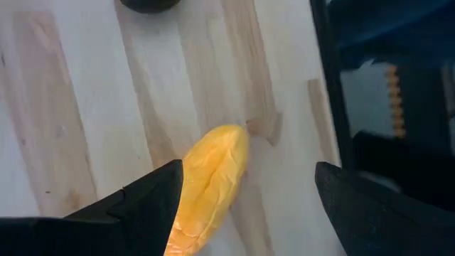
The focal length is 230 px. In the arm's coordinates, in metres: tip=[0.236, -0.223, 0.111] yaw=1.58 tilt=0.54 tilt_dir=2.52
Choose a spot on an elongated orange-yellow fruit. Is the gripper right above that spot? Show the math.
Elongated orange-yellow fruit: pixel (207, 186)
Where the gripper would land: (218, 163)
Error right in the image ~ -0.007 m
Error up in the image ~ -0.016 m
Image right, in the arm's axes = (cos(yaw), sin(yaw)) = (cos(1.58), sin(1.58)) = (-0.009, 1.000)
Image up, in the arm's axes = (-sin(yaw), cos(yaw)) = (-1.000, -0.009)
Move = error right * image right + error up * image up = -0.007 * (-0.009, 1.000) + (-0.016) * (-1.000, -0.009) = (0.016, -0.007) m
Goal = tip + move = (0.236, -0.223) + (0.016, -0.007) = (0.252, -0.230) m
Length of the move = sqrt(0.016**2 + (-0.007)**2) = 0.017 m
Lined up (within 0.02 m)? 0.017 < 0.02, so yes
